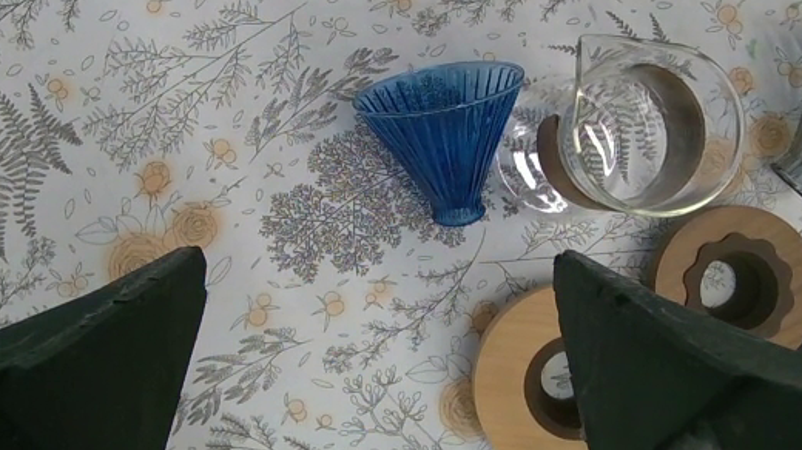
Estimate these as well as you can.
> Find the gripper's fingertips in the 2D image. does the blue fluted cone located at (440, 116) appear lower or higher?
Higher
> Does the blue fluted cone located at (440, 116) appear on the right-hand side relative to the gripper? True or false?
True
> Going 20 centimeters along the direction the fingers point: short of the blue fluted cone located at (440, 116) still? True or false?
False
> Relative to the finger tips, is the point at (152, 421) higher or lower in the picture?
Lower
